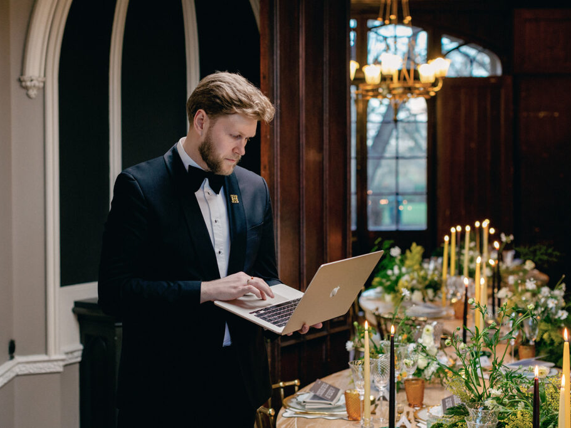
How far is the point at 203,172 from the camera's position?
1742mm

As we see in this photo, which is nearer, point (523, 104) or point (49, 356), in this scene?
point (49, 356)

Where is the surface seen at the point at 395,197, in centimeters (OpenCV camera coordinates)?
(135, -21, 757)

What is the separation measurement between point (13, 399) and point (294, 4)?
2.43m

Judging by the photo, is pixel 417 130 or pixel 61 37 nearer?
pixel 61 37

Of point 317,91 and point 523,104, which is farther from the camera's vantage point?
point 523,104

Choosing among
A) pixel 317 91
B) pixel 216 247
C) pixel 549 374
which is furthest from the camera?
pixel 317 91

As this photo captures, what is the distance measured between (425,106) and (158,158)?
20.2 feet

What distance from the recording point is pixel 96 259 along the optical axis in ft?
12.0

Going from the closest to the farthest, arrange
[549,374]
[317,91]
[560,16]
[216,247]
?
[216,247] → [549,374] → [317,91] → [560,16]

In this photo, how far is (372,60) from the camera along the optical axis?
24.6 ft

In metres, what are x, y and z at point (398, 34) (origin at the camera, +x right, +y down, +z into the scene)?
(1.37, -2.16, 7.44)

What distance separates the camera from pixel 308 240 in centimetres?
294

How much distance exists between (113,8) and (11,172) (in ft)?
3.92

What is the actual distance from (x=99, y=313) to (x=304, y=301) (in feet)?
7.12

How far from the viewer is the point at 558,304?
2.81 meters

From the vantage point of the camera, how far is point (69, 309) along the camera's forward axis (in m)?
3.41

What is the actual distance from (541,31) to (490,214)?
2195mm

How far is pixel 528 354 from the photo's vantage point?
2723 mm

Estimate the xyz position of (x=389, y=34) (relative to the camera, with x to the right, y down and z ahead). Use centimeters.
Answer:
(126, -217, 746)

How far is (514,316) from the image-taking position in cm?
175

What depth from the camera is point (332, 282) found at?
5.13 feet

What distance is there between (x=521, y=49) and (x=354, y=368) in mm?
6294
